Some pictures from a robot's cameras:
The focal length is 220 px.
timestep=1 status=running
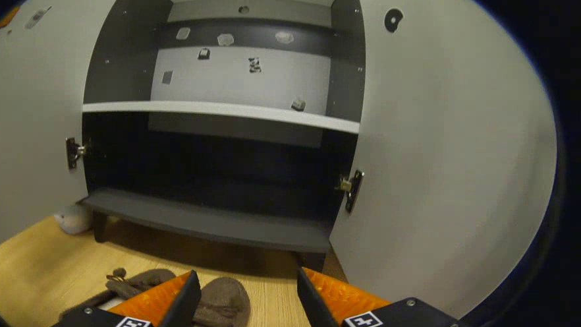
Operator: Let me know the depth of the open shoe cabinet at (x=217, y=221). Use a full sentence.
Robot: Along the camera's viewing axis, the open shoe cabinet at (x=217, y=221) is 12.4 inches out.
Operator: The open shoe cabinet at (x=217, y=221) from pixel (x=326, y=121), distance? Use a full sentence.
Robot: The distance separating the open shoe cabinet at (x=217, y=221) and pixel (x=326, y=121) is roughly 9.5 inches.
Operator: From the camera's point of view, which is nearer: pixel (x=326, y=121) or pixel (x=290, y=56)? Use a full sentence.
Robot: Between pixel (x=326, y=121) and pixel (x=290, y=56), the one closer to the camera is pixel (x=326, y=121).
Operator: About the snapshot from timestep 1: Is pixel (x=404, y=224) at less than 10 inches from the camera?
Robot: Yes.
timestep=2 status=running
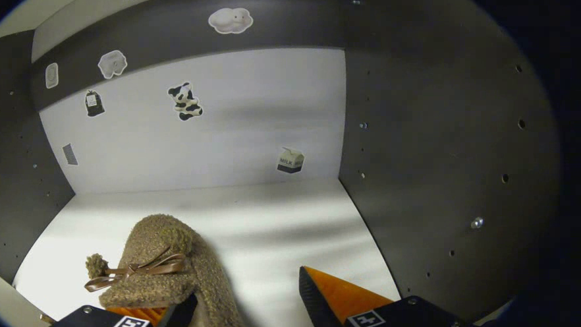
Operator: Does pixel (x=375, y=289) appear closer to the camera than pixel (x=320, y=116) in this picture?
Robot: Yes.
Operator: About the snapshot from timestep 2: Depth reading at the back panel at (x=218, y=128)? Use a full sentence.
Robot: The back panel at (x=218, y=128) has a depth from the camera of 10.2 inches.
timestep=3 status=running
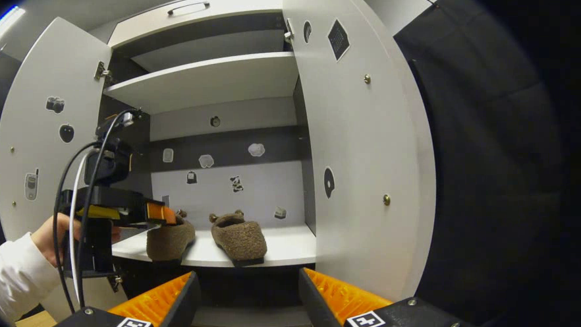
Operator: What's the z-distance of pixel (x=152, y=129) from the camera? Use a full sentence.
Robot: The distance between the camera and pixel (x=152, y=129) comes out to 23.6 inches.
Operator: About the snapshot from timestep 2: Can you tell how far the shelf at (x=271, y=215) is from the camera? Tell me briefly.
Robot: The shelf at (x=271, y=215) sits 10.0 inches from the camera.
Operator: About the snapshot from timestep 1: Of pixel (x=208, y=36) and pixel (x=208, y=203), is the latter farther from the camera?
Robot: No.
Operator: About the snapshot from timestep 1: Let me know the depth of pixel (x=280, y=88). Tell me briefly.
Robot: Pixel (x=280, y=88) lies at roughly 21.0 inches from the camera.
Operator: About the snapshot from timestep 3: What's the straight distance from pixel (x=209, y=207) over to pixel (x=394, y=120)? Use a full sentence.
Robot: A straight line from pixel (x=209, y=207) to pixel (x=394, y=120) would be 24.5 inches long.
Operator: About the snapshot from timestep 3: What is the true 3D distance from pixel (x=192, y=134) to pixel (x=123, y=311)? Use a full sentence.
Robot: A straight line from pixel (x=192, y=134) to pixel (x=123, y=311) would be 25.4 inches long.
